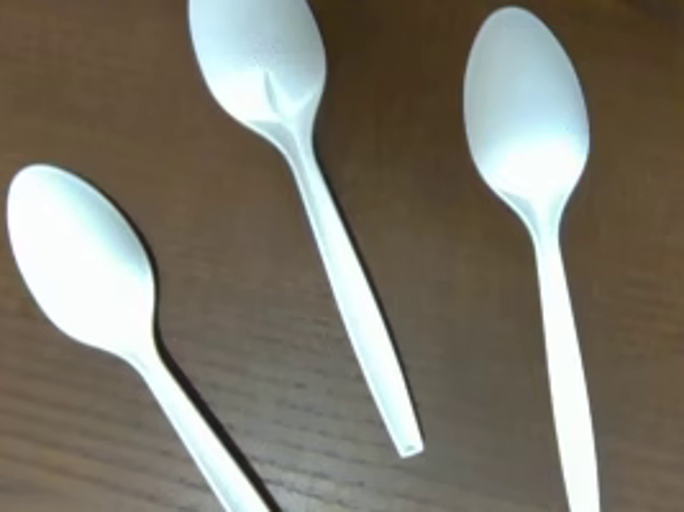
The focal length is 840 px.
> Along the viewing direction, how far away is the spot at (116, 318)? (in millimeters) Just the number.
266
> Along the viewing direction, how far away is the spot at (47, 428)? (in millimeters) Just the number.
271
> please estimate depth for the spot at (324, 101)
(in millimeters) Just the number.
263
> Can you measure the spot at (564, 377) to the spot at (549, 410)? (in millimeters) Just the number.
12
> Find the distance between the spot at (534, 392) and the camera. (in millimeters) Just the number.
261
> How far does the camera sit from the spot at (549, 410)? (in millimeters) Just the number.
261
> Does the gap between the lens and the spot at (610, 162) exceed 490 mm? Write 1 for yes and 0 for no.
0
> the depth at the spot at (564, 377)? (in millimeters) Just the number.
260
